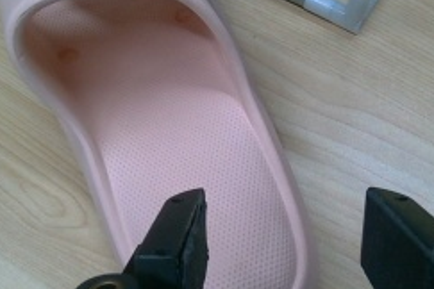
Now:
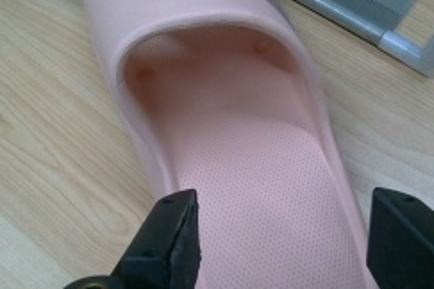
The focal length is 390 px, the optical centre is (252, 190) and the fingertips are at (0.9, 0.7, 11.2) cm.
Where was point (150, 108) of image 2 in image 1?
[70, 86]
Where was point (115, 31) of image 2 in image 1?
[8, 2]
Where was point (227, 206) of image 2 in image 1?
[156, 177]
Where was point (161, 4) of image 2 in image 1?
out of view
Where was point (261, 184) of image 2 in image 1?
[187, 153]
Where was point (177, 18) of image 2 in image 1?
out of view
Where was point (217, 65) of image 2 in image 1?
[137, 37]
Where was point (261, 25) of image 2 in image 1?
out of view
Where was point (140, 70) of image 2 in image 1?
[61, 50]
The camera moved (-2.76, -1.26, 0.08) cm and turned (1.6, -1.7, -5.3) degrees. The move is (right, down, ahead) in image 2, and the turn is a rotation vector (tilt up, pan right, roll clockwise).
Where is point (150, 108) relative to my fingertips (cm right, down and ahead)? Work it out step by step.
Match in image 1: (70, 86)
Lens distortion: small
Without the rotation = (70, 86) rotated by (-1.6, 1.7, 5.3) degrees = (95, 83)
Shift in x = 95 - 150 = -55 px
Pixels from centre = 95 - 252 = -157 px
Depth = (focal length * move right - pixels from centre * move ahead) / shift = (390 * (-2.76) - (-157) * 0.08) / (-55) = (-1076.4 - (-12.56)) / (-55) = -1063.84 / (-55) = 19.3 cm
Right of the camera = (x - centre x) * depth / focal length = (150 - 252) * 19.3 / 390 = -5.0 cm
Down from the camera = (y - centre y) * depth / focal length = (108 - 190) * 19.3 / 390 = -4.1 cm
Offset = (right, down, depth) - fingertips = (-5.0, -4.1, 19.3) - (0.9, 0.7, 11.2) = (-5.9, -4.8, 8.1) cm
Between the fingers? no
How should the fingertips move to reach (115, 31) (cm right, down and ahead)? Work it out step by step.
Match in image 1: (8, 2)
Lens distortion: small
Without the rotation = (8, 2) rotated by (-1.6, 1.7, 5.3) degrees = (44, -2)
Shift in x = 44 - 115 = -71 px
Pixels from centre = 44 - 252 = -208 px
Depth = (focal length * move right - pixels from centre * move ahead) / shift = (390 * (-2.76) - (-208) * 0.08) / (-71) = (-1076.4 - (-16.64)) / (-71) = -1059.76 / (-71) = 14.9 cm
Right of the camera = (x - centre x) * depth / focal length = (115 - 252) * 14.9 / 390 = -5.2 cm
Down from the camera = (y - centre y) * depth / focal length = (31 - 190) * 14.9 / 390 = -6.1 cm
Offset = (right, down, depth) - fingertips = (-5.2, -6.1, 14.9) - (0.9, 0.7, 11.2) = (-6.1, -6.8, 3.7) cm
Between the fingers? no
